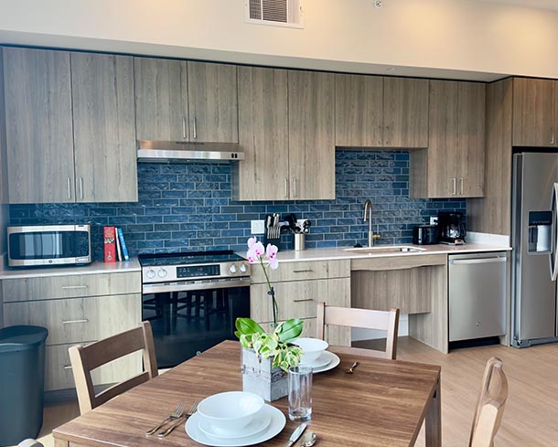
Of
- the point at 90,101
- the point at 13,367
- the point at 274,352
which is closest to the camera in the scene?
the point at 274,352

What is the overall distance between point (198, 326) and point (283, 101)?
6.36 feet

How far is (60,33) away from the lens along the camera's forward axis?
10.0 feet

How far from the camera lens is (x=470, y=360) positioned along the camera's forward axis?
4.14 meters

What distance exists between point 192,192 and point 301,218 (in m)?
1.04

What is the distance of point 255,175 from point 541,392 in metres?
2.69

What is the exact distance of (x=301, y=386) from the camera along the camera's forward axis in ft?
4.52

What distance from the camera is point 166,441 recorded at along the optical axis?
4.19 feet

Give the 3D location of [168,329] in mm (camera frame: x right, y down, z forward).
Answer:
(-814, 783, 3508)

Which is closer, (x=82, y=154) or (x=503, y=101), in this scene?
(x=82, y=154)

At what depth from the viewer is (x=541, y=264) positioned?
4408mm

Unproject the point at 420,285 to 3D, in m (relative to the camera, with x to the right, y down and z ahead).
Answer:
(1.35, 0.59, 4.54)

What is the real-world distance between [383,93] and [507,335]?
2533 millimetres

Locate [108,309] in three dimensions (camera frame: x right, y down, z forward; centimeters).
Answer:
(-120, 60, 333)

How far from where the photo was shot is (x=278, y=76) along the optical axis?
3.92 metres

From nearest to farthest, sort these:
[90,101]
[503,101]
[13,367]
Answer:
[13,367] → [90,101] → [503,101]

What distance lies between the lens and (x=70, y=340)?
10.7 ft

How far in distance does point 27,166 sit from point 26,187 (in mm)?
148

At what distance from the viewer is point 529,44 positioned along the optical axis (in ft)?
14.3

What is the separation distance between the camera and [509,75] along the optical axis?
4307 mm

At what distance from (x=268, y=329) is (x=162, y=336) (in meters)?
0.81

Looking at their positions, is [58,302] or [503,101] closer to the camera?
[58,302]

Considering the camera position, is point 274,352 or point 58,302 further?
point 58,302
